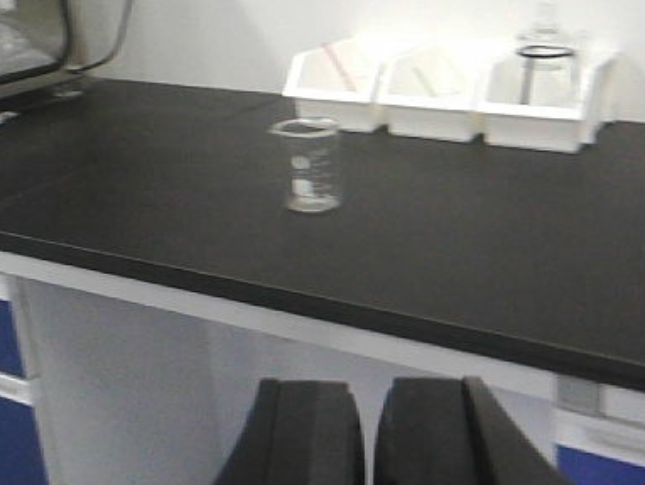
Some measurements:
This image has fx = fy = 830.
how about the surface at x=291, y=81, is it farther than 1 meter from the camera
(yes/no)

Yes.

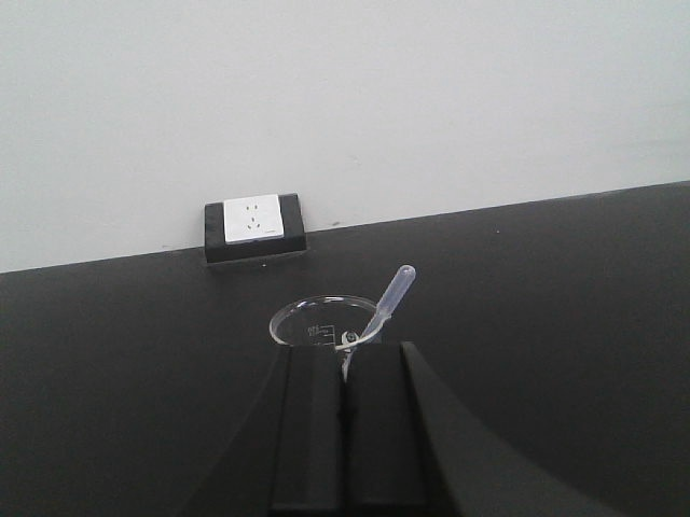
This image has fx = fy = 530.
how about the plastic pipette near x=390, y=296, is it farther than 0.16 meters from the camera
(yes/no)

Yes.

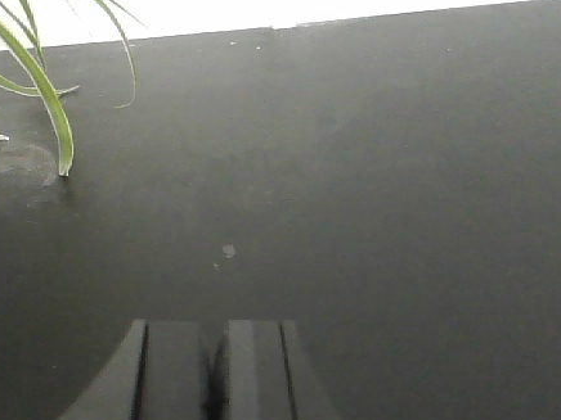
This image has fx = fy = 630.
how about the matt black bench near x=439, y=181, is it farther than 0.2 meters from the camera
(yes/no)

Yes.

